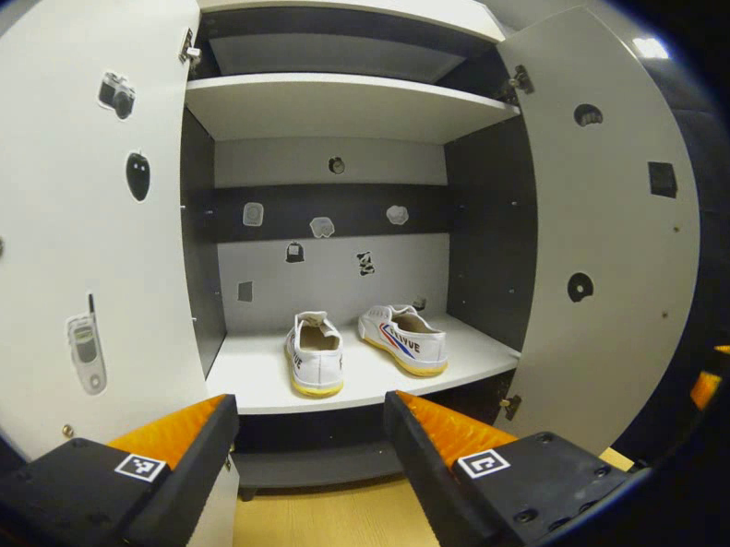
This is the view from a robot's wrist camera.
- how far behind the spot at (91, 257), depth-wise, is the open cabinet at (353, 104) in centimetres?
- 27.1 centimeters.
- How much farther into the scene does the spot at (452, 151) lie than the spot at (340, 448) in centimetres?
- 13.2 centimeters.
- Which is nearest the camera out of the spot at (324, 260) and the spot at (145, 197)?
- The spot at (145, 197).
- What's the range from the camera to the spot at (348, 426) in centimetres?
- 50.6 centimeters.
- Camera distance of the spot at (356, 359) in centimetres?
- 45.4 centimeters.
